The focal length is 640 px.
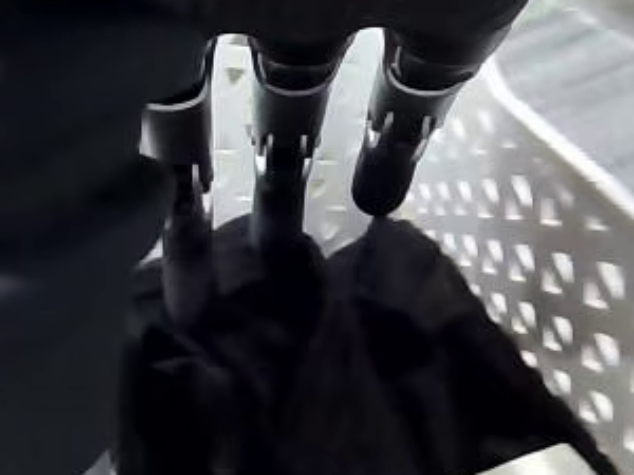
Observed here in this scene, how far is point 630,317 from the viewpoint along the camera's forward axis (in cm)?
16.5

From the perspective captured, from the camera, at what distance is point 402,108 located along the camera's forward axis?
148mm

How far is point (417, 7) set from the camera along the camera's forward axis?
0.090 m

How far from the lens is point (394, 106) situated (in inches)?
5.85

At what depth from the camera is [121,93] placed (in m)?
0.053

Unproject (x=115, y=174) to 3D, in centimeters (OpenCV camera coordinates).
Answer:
(-1.7, -0.6, 5.5)

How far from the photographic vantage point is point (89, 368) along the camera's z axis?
2.16 inches

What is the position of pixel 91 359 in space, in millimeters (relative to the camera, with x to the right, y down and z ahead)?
(-20, 11, 55)

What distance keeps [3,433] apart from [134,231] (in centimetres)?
2.1

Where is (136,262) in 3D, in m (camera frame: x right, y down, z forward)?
(-0.017, 0.002, 0.058)

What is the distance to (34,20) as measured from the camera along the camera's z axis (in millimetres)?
45

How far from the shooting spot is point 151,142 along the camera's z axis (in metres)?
0.139

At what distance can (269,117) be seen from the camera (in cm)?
15.5
